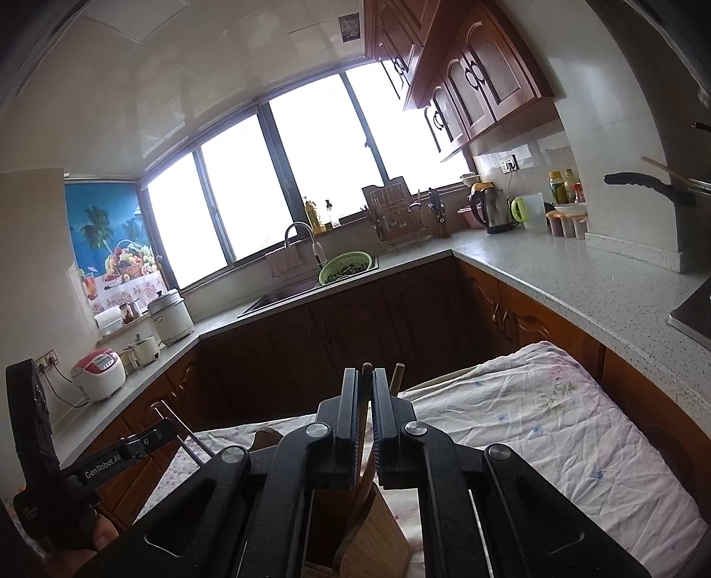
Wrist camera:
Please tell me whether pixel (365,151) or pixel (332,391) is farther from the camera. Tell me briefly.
That's pixel (365,151).
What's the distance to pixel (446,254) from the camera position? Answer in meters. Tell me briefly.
Maybe 1.18 m.
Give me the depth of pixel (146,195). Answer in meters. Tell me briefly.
The depth is 1.79 m.
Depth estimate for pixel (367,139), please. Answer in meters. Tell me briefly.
About 1.72 m from the camera.
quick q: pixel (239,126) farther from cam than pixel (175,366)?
Yep.
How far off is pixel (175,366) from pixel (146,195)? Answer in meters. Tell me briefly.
Estimated: 1.80 m.
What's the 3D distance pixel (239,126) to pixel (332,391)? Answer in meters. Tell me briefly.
Looks like 2.09 m.
